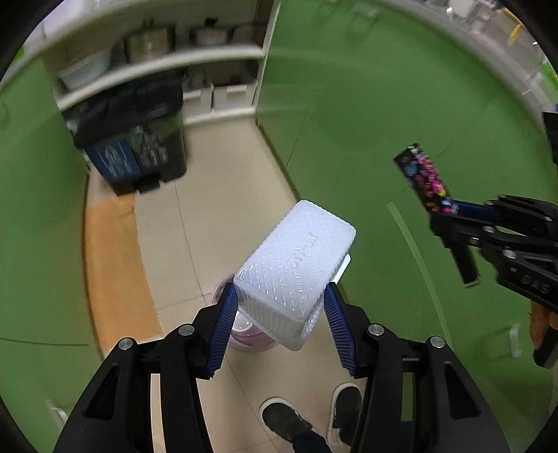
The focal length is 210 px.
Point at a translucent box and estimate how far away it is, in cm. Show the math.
Location: (281, 282)
Opposite edges: (256, 249), (324, 289)
Size in pixels = sqrt((324 - 256)^2 + (289 - 249)^2) = 79 px
True size: about 4.2 cm
Depth = focal length * true size / size in pixels = 210 * 4.2 / 79 = 11.2 cm
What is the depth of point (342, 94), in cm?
43.3
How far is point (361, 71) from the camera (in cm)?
34.5
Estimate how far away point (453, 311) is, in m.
0.314
